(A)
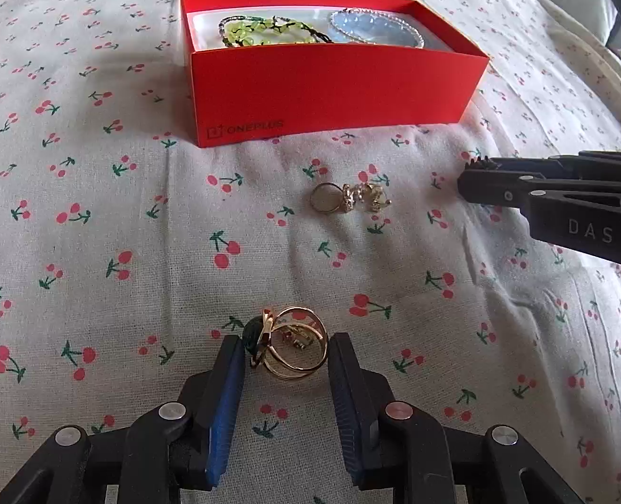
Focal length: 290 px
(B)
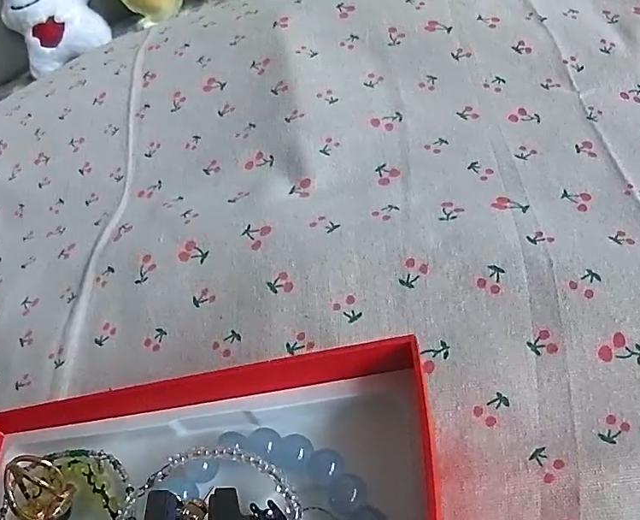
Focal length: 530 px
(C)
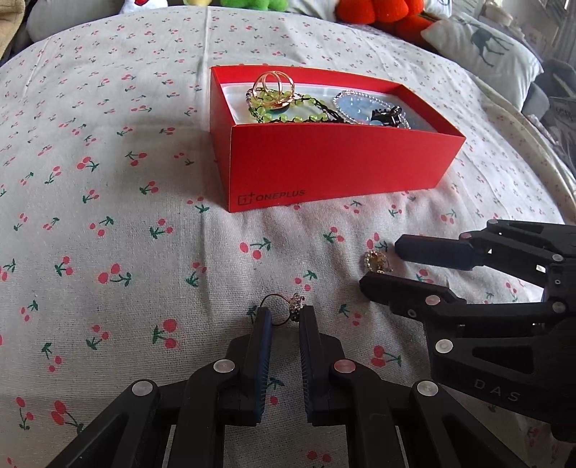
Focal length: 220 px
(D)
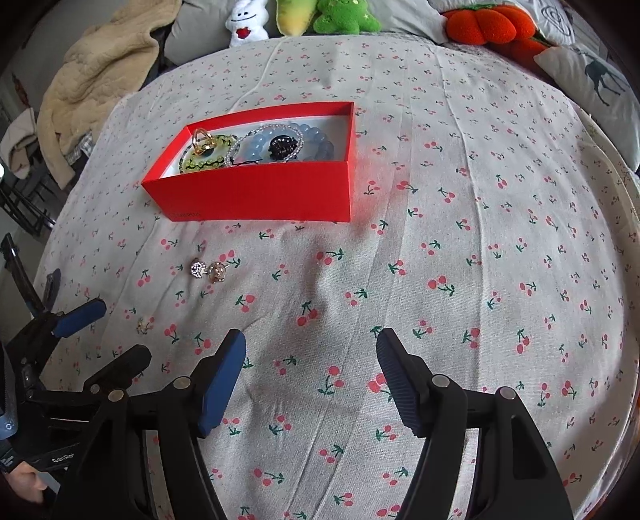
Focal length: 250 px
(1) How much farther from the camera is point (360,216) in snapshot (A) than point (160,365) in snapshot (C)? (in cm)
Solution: 7.4 cm
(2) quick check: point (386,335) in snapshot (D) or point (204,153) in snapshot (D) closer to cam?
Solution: point (386,335) in snapshot (D)
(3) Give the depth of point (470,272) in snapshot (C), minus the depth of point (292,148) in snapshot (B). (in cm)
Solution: -14.1 cm
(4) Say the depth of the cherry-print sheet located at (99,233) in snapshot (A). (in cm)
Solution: about 13.4 cm
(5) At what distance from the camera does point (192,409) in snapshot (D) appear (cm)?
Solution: about 6.3 cm
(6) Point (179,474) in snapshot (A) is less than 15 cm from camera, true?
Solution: yes
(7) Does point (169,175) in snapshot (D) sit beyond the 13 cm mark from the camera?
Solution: yes
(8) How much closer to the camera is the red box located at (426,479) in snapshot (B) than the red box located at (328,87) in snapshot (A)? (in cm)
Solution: 3.9 cm
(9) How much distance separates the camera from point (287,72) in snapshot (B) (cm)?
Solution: about 32.8 cm
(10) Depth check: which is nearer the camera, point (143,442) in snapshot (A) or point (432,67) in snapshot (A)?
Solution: point (143,442) in snapshot (A)
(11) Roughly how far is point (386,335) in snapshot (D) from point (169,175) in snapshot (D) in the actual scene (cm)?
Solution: about 22.5 cm
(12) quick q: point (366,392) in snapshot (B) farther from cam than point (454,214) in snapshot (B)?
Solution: no
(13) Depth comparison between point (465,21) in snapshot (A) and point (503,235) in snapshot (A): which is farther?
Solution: point (465,21) in snapshot (A)
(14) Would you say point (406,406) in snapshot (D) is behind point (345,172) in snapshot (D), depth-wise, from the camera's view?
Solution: no
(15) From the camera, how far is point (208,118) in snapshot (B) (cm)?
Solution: about 34.4 cm
